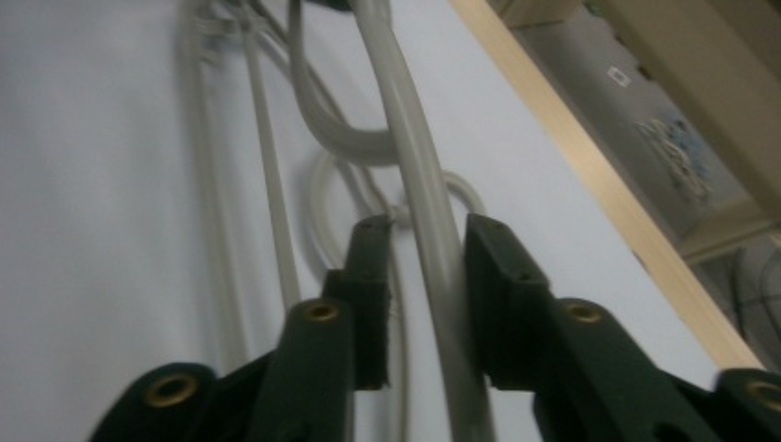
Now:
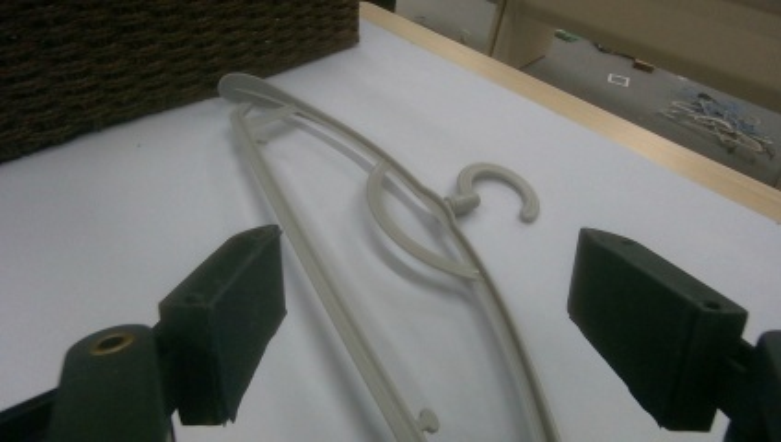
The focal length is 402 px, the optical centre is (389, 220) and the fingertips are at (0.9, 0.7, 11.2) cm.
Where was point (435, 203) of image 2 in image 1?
[381, 206]
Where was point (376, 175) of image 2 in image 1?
[331, 155]
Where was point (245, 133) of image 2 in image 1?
[191, 38]
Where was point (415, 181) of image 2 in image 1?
[370, 177]
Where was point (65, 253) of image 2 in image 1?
out of view
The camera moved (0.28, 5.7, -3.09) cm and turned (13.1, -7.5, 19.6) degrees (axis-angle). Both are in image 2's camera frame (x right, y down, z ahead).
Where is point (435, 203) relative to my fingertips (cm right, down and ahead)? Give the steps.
Match in image 1: (381, 206)
Lens distortion: small
With the camera's turn undone = (381, 206) rotated by (-13.1, 7.5, -19.6) degrees = (445, 292)
Shift in y = 292 − 203 = 89 px
Pixels from centre = 292 − 220 = 72 px
Depth = (focal length × move down − pixels from centre × move ahead) / shift = (402 × 5.7 − 72 × (-3.09)) / 89 = (2291.4 − (-222.48)) / 89 = 2513.88 / 89 = 28.2 cm
Right of the camera = (x − centre x) × depth / focal length = (435 − 389) × 28.2 / 402 = 3.2 cm
Down from the camera = (y − centre y) × depth / focal length = (203 − 220) × 28.2 / 402 = -1.2 cm
From the fingertips = (right, down, depth) − fingertips = (3.2, -1.2, 28.2) − (0.9, 0.7, 11.2) = (2.3, -1.9, 17.0) cm
Is that point where the fingertips would close? no
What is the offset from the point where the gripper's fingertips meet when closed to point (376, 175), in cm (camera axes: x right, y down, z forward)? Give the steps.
Match in image 1: (331, 155)
Lens distortion: small
With the camera's turn undone = (331, 155) rotated by (-13.1, 7.5, -19.6) degrees = (381, 260)
Shift in y = 260 − 175 = 85 px
Pixels from centre = 260 − 220 = 40 px
Depth = (focal length × move down − pixels from centre × move ahead) / shift = (402 × 5.7 − 40 × (-3.09)) / 85 = (2291.4 − (-123.6)) / 85 = 2415 / 85 = 28.4 cm
Right of the camera = (x − centre x) × depth / focal length = (376 − 389) × 28.4 / 402 = -0.9 cm
Down from the camera = (y − centre y) × depth / focal length = (175 − 220) × 28.4 / 402 = -3.2 cm
From the fingertips = (right, down, depth) − fingertips = (-0.9, -3.2, 28.4) − (0.9, 0.7, 11.2) = (-1.8, -3.9, 17.2) cm
Is that point where the fingertips would close? no
